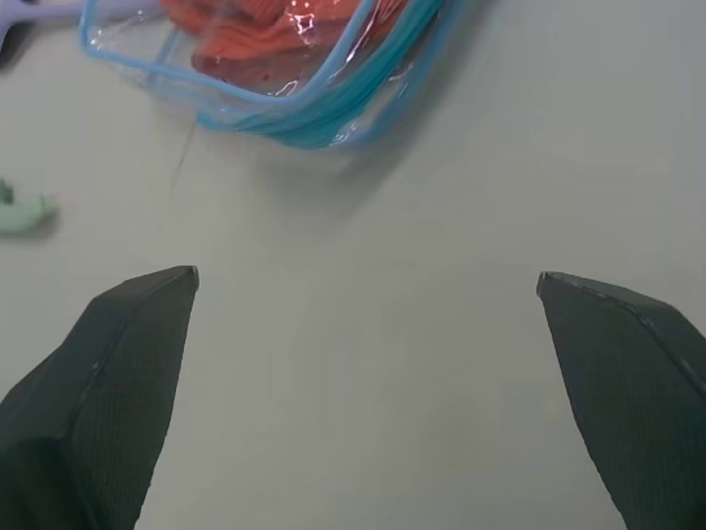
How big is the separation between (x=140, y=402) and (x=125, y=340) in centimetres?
1.2

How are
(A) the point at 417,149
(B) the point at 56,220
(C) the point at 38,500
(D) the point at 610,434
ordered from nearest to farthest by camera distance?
(C) the point at 38,500
(D) the point at 610,434
(A) the point at 417,149
(B) the point at 56,220

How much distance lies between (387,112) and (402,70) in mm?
16

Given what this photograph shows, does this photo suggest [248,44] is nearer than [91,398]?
No

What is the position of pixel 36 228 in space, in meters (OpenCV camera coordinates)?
(-0.208, -0.024, 0.326)

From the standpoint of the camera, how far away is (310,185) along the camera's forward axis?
8.91 inches

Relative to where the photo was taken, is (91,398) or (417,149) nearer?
(91,398)

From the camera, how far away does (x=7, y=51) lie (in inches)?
15.43

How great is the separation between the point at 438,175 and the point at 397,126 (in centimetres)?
3.0

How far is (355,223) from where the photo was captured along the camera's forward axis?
20.8 cm

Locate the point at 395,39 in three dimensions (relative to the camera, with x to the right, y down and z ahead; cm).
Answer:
(1.5, -7.9, 17.7)

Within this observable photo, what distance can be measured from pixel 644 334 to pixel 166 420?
0.245 ft

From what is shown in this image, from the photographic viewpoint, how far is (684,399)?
6.4cm

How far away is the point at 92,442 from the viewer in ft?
0.197

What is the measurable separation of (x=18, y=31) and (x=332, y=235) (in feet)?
1.177

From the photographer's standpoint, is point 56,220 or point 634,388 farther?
point 56,220

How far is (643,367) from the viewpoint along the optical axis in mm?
71

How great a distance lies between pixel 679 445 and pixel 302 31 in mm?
181

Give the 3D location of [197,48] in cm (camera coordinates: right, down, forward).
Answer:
(-7.1, -9.8, 22.7)

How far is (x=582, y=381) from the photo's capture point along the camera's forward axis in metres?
0.088

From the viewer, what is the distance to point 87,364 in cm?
6.1

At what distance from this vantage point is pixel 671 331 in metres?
0.071

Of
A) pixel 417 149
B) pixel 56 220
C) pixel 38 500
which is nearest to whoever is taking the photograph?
pixel 38 500
